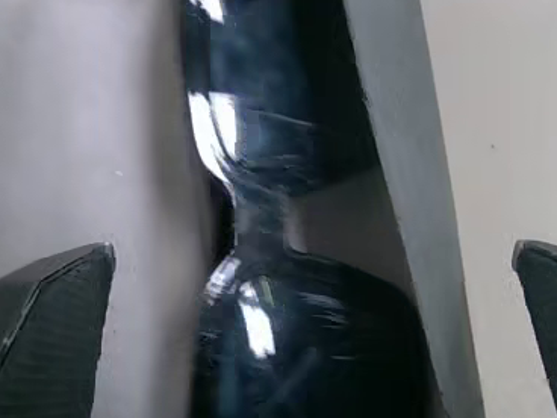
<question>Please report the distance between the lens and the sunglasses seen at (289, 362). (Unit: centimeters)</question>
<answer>10.4cm.</answer>
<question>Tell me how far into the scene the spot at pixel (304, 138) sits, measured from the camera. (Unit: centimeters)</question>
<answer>11.4cm.</answer>
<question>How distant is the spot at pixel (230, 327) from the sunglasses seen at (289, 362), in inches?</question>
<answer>0.5in.</answer>
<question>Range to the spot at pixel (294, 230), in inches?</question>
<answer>4.5in.</answer>
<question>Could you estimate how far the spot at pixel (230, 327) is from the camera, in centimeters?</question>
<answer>10.5cm.</answer>
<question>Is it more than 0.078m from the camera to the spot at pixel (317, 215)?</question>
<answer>Yes.</answer>
